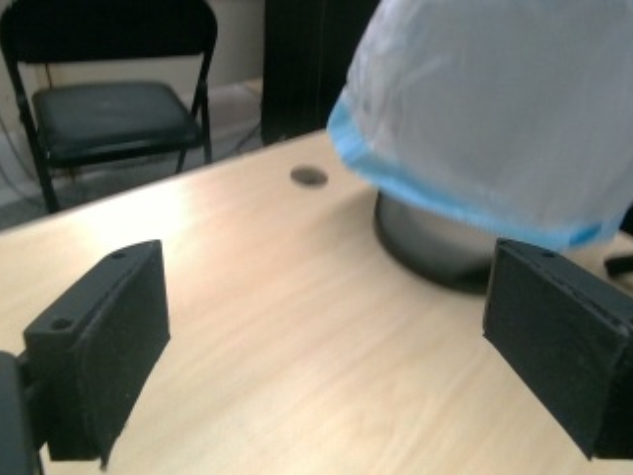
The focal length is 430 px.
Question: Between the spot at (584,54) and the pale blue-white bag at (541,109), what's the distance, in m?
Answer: 0.038 metres

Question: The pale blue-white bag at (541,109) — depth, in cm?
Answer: 29.4 centimetres

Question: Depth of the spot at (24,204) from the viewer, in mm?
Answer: 1407 millimetres

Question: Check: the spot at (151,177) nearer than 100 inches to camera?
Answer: yes

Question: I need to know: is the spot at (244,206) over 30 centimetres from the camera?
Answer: yes

